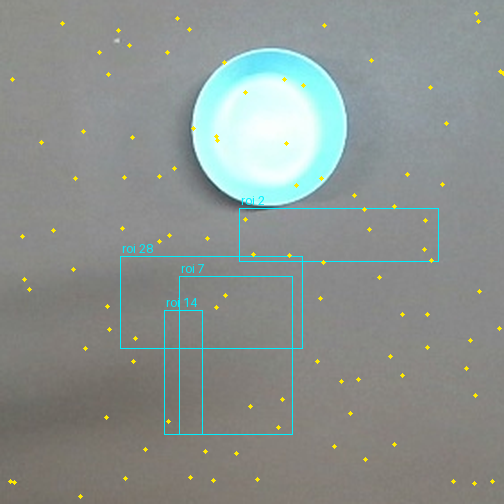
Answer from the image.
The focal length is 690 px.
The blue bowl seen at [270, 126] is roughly 12.6 cm across.
